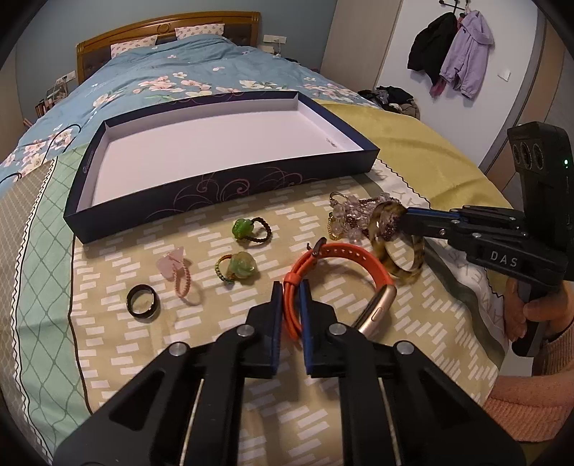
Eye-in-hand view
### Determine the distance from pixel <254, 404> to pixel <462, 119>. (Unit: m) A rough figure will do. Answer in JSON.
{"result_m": 1.79}

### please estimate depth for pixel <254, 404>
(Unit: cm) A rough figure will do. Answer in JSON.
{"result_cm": 9}

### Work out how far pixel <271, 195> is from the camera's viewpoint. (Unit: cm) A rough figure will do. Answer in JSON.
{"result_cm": 19}

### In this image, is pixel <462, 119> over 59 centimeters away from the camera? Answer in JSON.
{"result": true}

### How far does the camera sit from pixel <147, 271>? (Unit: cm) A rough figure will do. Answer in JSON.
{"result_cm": 12}

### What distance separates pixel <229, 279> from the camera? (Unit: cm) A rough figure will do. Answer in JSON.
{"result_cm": 13}

